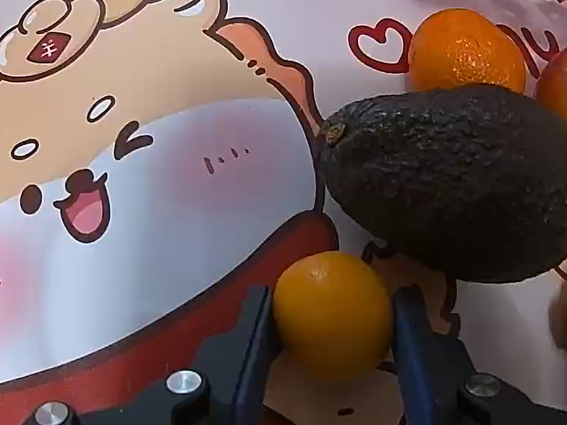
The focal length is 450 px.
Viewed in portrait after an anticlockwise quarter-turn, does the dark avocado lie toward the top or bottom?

top

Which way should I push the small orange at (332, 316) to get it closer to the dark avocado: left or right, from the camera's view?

right

